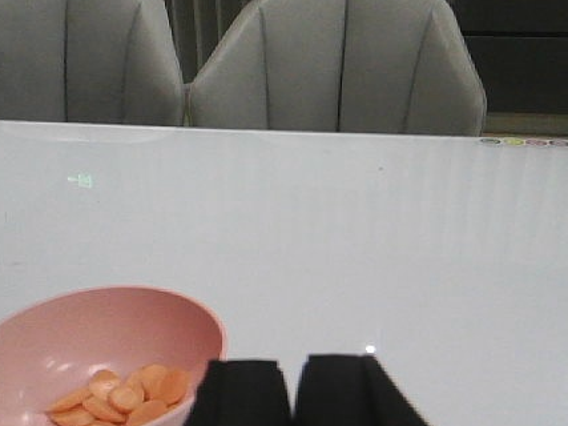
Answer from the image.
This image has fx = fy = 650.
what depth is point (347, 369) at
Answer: Somewhere near 0.111 m.
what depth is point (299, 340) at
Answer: Somewhere near 0.449 m.
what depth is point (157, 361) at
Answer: Somewhere near 0.385 m.
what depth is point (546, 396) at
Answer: Somewhere near 0.398 m.
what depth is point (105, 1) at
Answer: Somewhere near 1.178 m.
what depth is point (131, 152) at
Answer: Somewhere near 0.809 m.
